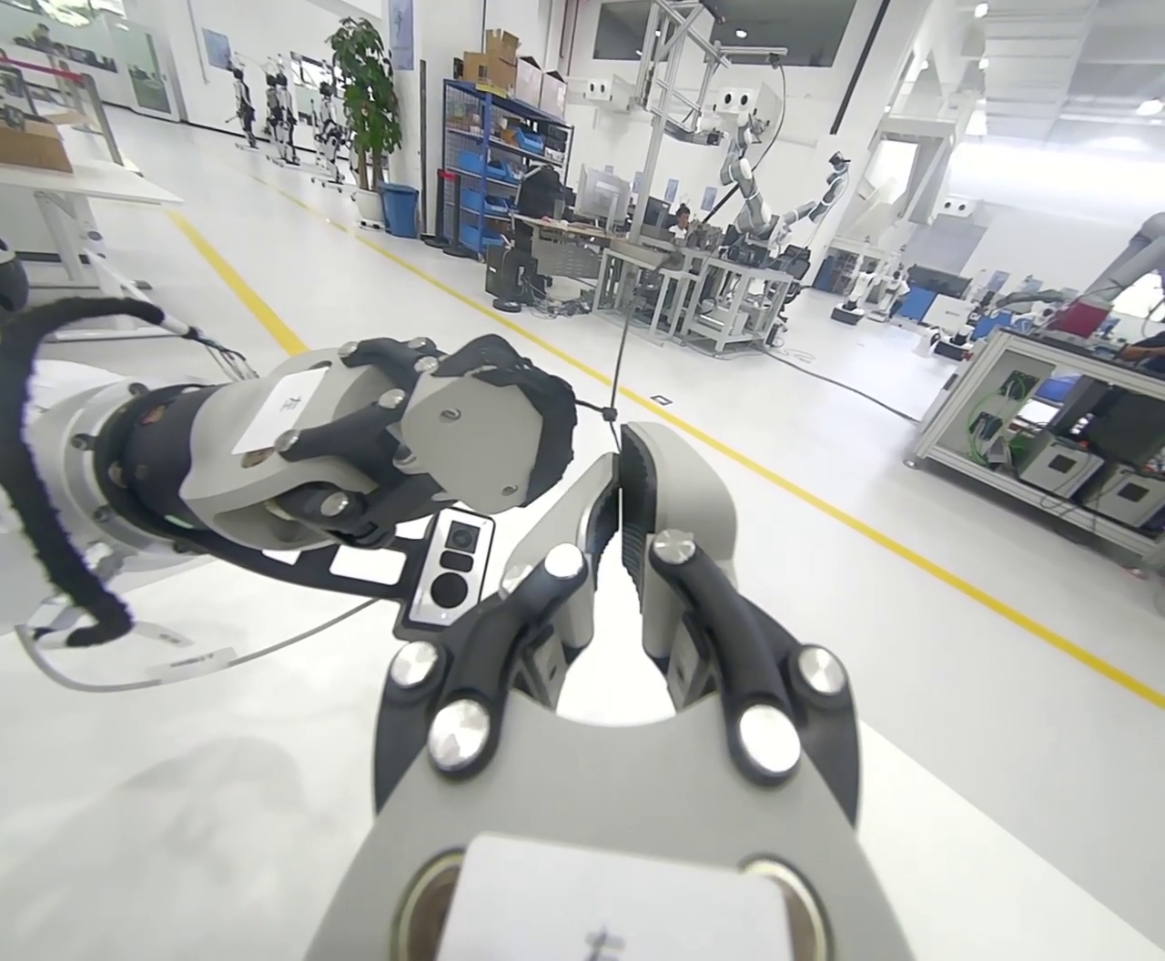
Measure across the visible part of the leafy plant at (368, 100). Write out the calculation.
Actual span ≈ 52.6 cm
Edge pixels: (345, 106), (396, 95)
Span in the image = √((396 - 345)² + (106 - 95)²) = 52 px
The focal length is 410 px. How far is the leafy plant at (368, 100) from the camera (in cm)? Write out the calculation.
Depth = focal length · actual span / span in the image = 410 · 52.6 / 52 = 414.7 cm
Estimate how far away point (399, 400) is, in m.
0.122
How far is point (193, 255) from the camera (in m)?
2.814
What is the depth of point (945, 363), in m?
5.221
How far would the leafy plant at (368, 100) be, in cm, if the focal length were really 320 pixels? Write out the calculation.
Depth = focal length · actual span / span in the image = 320 · 52.6 / 52 = 323.7 cm
